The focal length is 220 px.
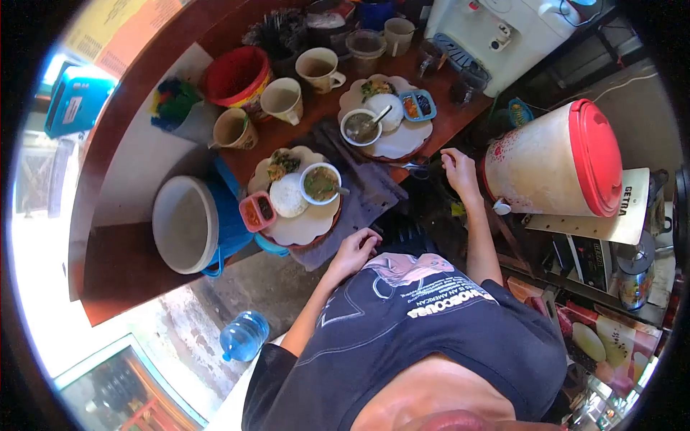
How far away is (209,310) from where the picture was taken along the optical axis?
1362 mm

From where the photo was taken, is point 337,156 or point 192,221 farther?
point 192,221

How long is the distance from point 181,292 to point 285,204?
1.427 meters

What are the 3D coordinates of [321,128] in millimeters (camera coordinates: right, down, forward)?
(-77, -235, 528)

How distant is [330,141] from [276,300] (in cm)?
125.8

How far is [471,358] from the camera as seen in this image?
15.0 centimetres

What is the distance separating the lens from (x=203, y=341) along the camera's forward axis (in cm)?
112.6

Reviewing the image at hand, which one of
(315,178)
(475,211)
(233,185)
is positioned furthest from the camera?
(233,185)

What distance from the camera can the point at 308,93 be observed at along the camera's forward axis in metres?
0.534

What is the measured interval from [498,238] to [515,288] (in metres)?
0.307

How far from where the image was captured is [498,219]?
0.639 m

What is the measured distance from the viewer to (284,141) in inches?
21.66

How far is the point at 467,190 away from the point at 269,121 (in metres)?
0.525

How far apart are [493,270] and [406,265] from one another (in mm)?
180

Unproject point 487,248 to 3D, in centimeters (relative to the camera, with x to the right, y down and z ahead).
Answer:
(26.1, 5.5, 36.6)

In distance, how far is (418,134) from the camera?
1.641 feet

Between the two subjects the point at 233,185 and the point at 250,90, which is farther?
the point at 233,185

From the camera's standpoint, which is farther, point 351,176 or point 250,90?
point 351,176

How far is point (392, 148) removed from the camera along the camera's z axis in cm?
50.5

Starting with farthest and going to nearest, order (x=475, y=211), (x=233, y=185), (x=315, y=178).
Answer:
(x=233, y=185) → (x=315, y=178) → (x=475, y=211)

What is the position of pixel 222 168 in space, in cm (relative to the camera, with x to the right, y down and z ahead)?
(-38.2, -15.2, 56.1)

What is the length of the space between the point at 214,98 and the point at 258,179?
23.3 cm

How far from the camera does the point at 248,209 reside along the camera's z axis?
0.507 meters
